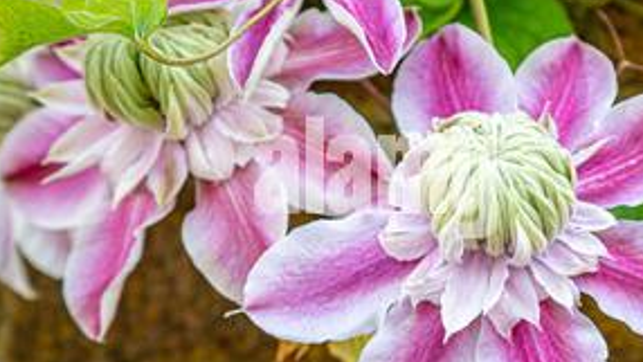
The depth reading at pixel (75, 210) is 0.635 m.
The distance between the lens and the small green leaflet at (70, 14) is 0.524 m.
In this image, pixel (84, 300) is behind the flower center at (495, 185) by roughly 0.088 m.
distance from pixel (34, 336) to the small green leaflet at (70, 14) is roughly 0.234 m
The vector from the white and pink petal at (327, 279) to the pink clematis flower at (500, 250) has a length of 0.043 m.
